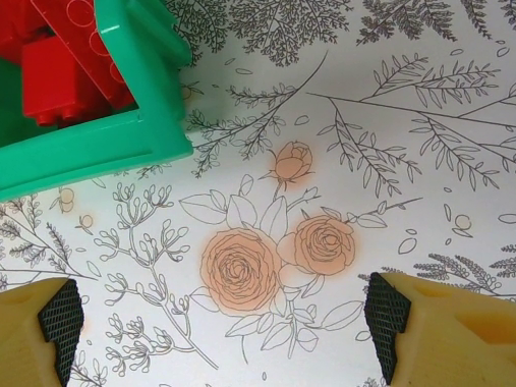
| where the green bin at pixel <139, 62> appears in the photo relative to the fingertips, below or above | above |
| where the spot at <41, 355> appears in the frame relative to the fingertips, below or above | below |
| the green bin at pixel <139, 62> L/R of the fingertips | left |
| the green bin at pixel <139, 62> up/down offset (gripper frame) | 1.5 inches up |
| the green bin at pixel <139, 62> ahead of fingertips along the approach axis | 2.9 inches |
